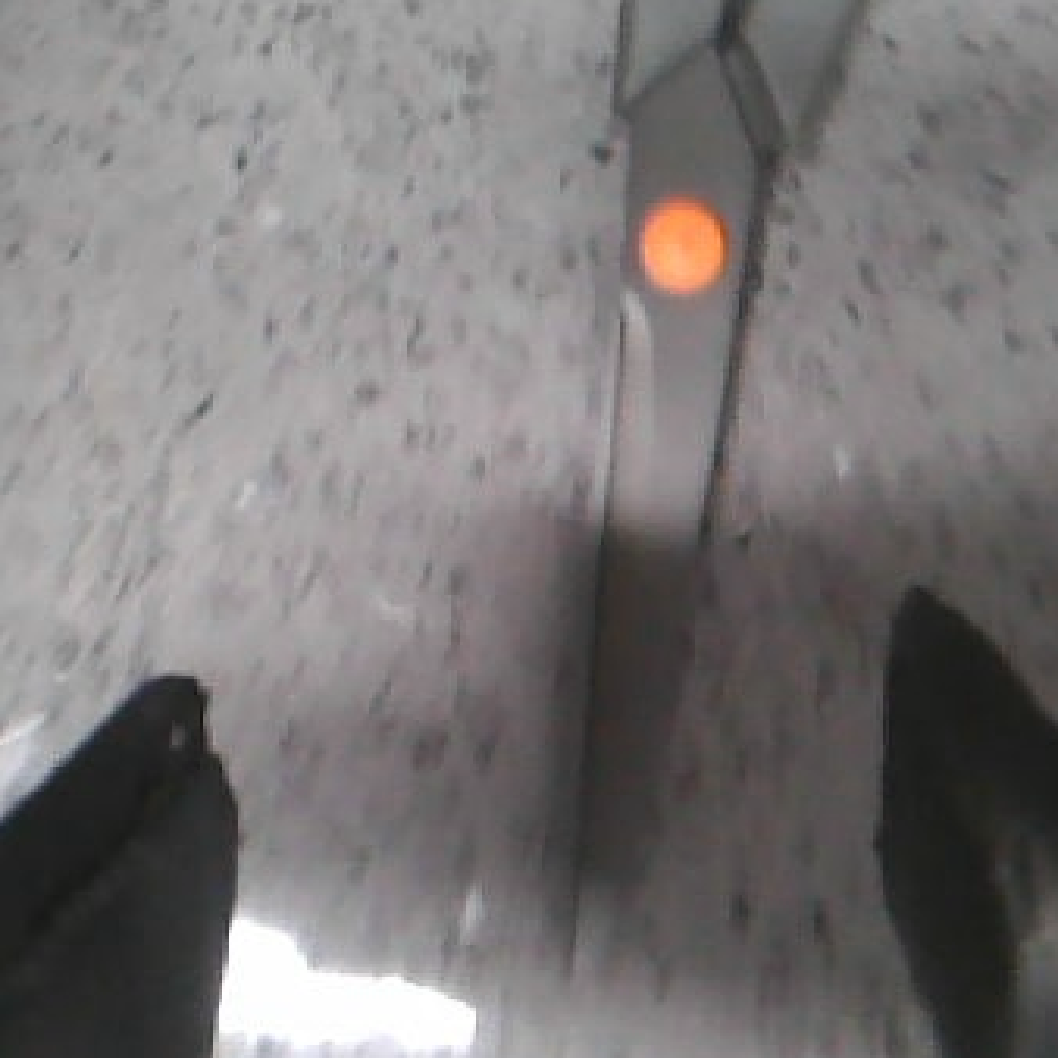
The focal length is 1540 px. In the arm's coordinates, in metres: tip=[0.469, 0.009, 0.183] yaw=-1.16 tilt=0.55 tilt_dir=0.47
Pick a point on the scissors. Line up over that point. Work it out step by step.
Scissors: pixel (727, 114)
Going straight down, the gripper lands at: (590, 739)
Offset right in the picture ≈ 0.018 m
Offset up in the picture ≈ 0.071 m
Picture right, in the arm's axes = (cos(yaw), sin(yaw)) = (cos(-1.16), sin(-1.16)) = (0.399, -0.917)
Picture up, in the arm's axes = (-sin(yaw), cos(yaw)) = (0.917, 0.399)
Move = offset right * picture right + offset up * picture up = 0.018 * (0.399, -0.917) + 0.071 * (0.917, 0.399) = (0.072, 0.012) m
Target = tip + move = (0.469, 0.009) + (0.072, 0.012) = (0.541, 0.021) m
Length of the move = sqrt(0.072^2 + 0.012^2) = 0.073 m
Already lined up (within 0.02 m)? 0.073 >= 0.02, so no
